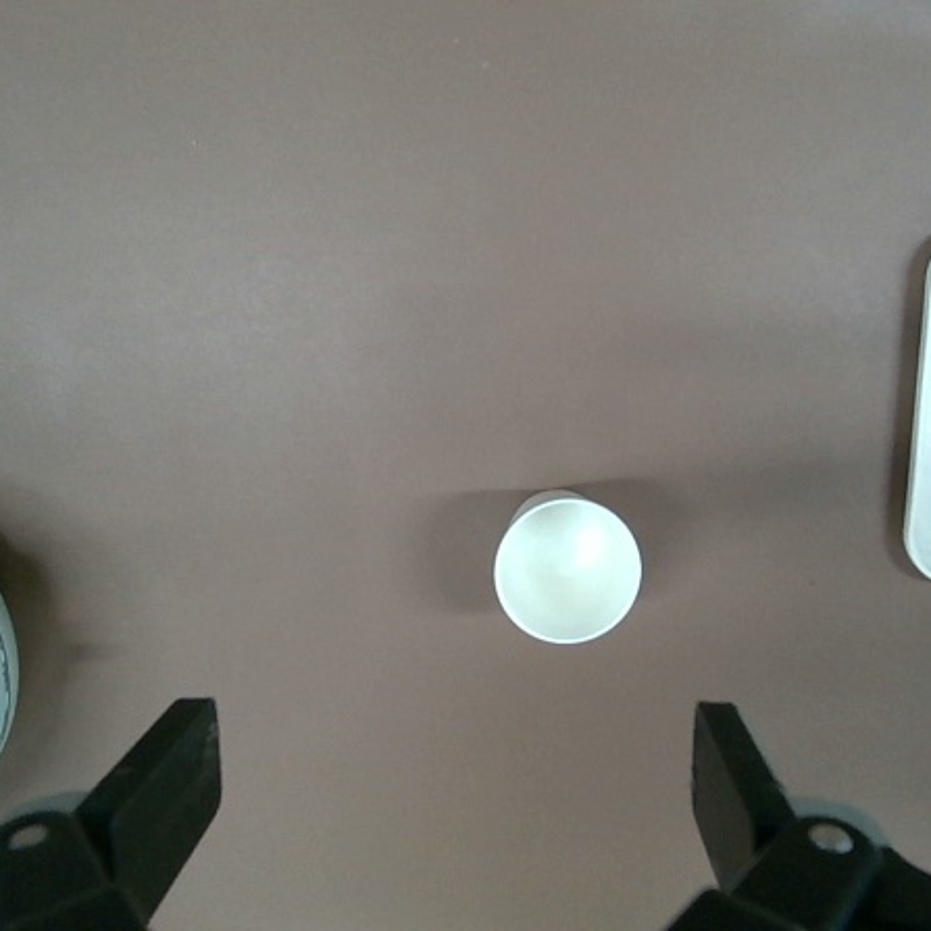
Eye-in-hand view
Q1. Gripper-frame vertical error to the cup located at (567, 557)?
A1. down: 0.035 meters

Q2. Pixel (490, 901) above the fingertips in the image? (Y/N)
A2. N

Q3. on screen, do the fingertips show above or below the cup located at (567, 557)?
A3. below

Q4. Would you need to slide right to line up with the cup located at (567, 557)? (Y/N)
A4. Y

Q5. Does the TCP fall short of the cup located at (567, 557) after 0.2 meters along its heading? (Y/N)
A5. Y

